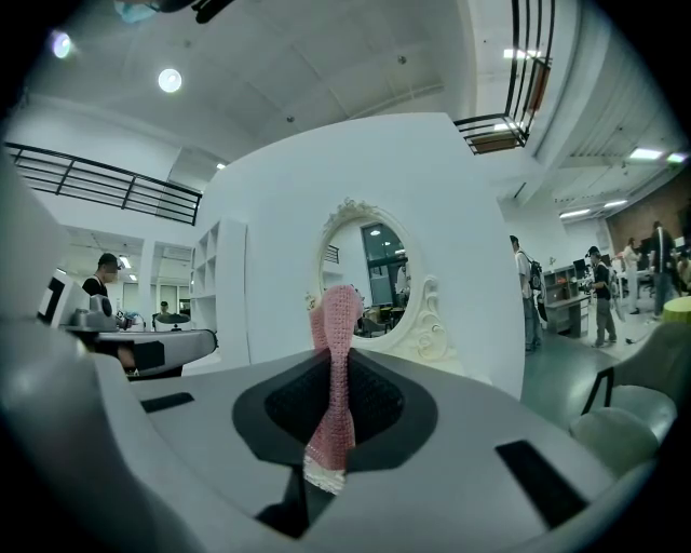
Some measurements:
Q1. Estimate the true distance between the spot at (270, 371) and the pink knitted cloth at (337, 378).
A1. 4.6 cm

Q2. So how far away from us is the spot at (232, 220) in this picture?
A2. 120.3 cm

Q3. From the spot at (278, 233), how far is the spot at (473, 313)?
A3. 115.6 cm

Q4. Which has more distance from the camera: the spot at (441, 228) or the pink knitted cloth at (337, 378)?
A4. the spot at (441, 228)

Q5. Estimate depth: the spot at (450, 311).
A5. 52.2 cm

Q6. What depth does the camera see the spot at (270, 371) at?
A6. 6.8 cm

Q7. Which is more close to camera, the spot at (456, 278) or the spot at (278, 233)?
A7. the spot at (456, 278)

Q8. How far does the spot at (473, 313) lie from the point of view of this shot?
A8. 48.3 cm

